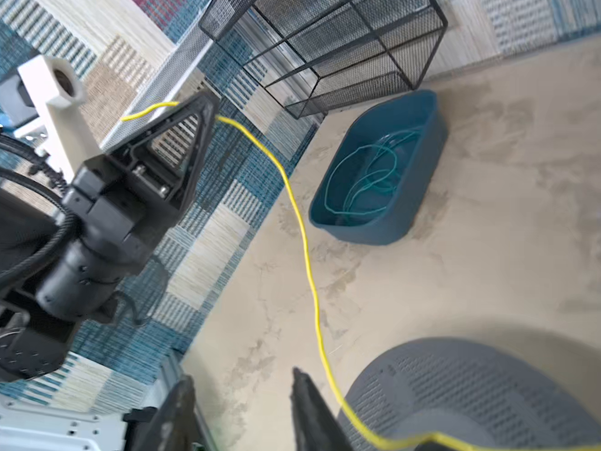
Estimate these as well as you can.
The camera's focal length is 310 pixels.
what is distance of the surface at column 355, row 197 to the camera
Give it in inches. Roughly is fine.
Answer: ~23 inches.
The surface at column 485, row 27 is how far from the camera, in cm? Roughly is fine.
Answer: ~54 centimeters.
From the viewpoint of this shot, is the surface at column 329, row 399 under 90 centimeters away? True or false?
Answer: True.
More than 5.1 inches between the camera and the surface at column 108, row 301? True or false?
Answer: True.
